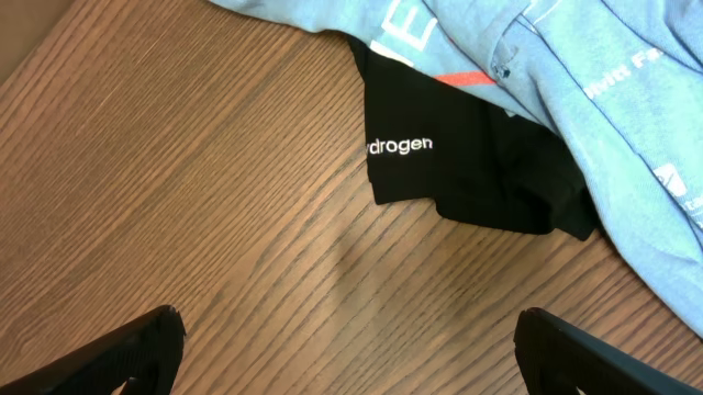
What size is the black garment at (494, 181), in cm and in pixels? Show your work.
True span ≈ 14.7 cm
Edges: (366, 121), (593, 228)
Apparent span = √((593 - 366)² + (228 - 121)²) = 251 px
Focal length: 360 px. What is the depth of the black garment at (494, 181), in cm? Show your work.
Distance from the camera = focal length × true span / apparent span = 360 × 14.7 / 251 = 21.1 cm
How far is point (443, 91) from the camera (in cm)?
21.9
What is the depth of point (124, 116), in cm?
27.2
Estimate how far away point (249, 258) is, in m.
0.248
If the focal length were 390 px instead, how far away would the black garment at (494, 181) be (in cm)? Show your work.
Distance from the camera = focal length × true span / apparent span = 390 × 14.7 / 251 = 22.8 cm
